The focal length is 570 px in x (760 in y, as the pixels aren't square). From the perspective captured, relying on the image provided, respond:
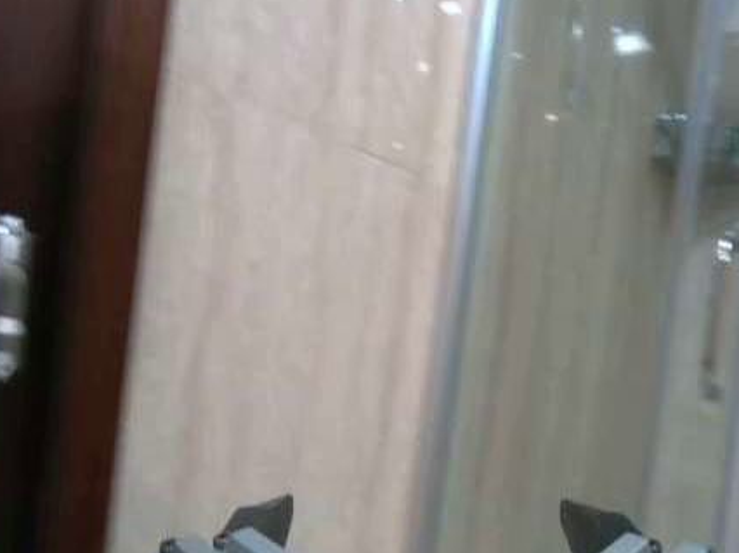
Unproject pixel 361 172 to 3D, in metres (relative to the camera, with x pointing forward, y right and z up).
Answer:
(0.905, -0.009, 0.122)

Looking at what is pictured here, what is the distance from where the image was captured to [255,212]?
2.651ft

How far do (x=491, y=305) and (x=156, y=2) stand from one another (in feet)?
2.050

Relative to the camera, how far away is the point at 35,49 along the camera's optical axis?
742 millimetres

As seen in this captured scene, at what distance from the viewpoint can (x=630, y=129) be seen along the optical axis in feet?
2.687

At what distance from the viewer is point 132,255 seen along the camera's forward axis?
698 mm

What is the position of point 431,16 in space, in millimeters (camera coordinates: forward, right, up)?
(968, 106, 326)

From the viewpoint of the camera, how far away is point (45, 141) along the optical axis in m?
0.750

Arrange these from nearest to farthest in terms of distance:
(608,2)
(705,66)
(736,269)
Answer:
1. (736,269)
2. (705,66)
3. (608,2)

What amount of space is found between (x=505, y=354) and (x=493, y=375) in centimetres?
4.4

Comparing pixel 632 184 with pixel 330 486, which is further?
pixel 330 486

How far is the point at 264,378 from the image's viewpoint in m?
0.826

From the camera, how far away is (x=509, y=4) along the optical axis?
3.316 feet

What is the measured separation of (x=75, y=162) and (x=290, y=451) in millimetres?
411

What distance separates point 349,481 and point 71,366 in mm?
431

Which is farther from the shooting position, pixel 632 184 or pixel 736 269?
pixel 632 184

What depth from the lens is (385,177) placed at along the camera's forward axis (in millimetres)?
932

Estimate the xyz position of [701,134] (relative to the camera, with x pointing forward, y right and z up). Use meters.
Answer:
(0.722, 0.434, 0.139)

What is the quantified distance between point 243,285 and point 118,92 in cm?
23.5

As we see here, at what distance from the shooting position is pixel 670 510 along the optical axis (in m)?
0.704

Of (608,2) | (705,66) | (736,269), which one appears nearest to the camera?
(736,269)

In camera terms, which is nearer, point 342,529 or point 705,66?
point 705,66

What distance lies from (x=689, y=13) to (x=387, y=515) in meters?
0.734
